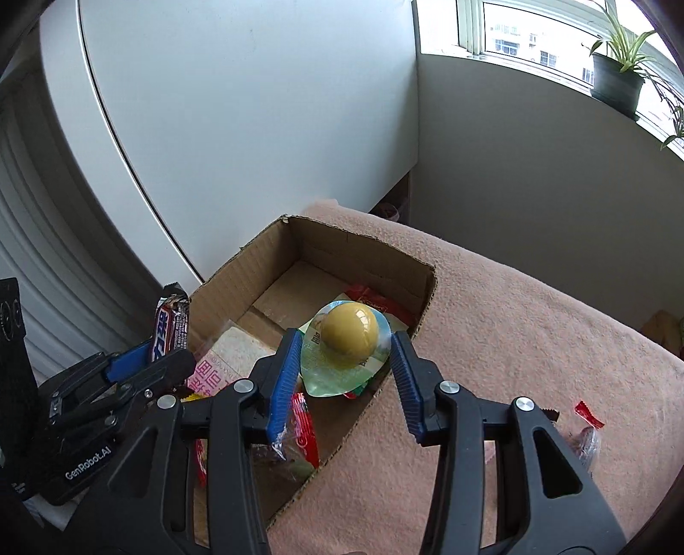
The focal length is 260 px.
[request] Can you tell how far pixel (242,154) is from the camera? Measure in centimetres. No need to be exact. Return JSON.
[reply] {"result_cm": 26}
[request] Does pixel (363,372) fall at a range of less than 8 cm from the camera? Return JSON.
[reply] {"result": false}
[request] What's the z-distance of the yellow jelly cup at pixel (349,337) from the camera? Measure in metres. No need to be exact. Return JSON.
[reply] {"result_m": 0.10}
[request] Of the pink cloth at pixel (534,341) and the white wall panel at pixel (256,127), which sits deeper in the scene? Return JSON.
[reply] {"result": "white wall panel"}
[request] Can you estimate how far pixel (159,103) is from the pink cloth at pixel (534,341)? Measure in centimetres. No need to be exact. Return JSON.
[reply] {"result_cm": 40}
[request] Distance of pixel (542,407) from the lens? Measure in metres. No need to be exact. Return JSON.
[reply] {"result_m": 0.15}
